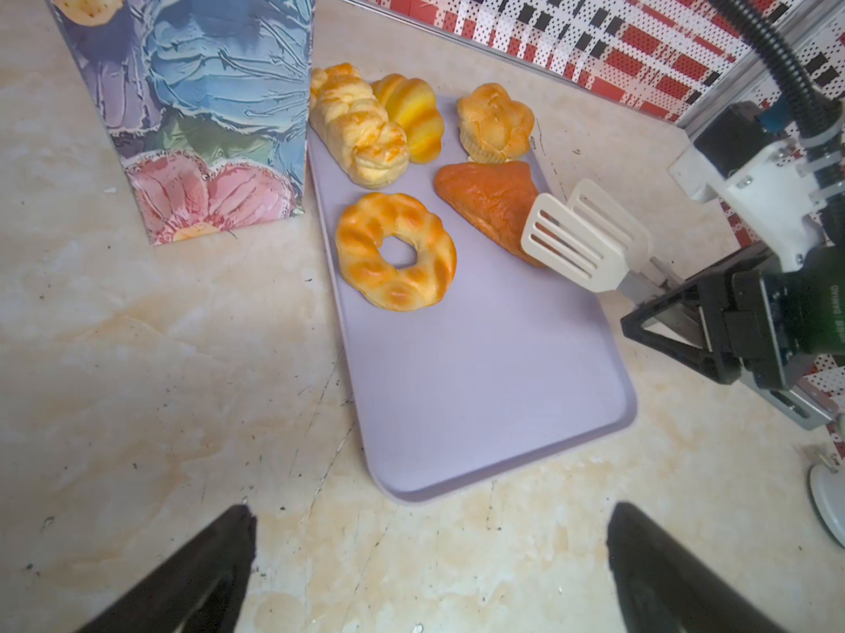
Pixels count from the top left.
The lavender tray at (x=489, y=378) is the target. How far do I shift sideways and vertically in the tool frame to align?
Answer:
right by 5.3 cm and down by 9.4 cm
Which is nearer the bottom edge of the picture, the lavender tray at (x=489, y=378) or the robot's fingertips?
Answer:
the robot's fingertips
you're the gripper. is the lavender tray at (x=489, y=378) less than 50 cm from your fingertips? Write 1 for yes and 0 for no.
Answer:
1
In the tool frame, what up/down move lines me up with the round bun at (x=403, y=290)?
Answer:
down by 2.2 cm
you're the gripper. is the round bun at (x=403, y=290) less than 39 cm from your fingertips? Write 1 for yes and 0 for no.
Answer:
1
